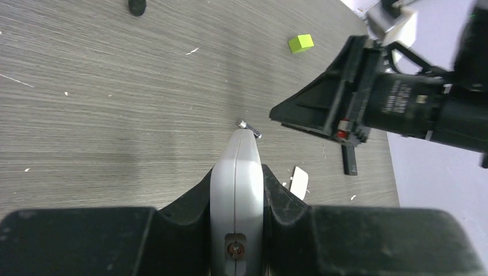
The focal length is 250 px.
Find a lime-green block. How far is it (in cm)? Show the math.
Pixel: (301, 43)
Edge pixels: (289, 47), (312, 39)
Apparent size = sqrt((312 - 289)^2 + (47 - 39)^2) = 24 px
Physical size ≈ 5.0 cm
Depth = focal length * physical size / apparent size = 250 * 5.0 / 24 = 52.1 cm
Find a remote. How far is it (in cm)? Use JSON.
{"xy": [349, 160], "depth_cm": 53.9}
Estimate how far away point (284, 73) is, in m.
0.461
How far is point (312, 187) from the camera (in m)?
0.450
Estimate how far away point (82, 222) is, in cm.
3.3
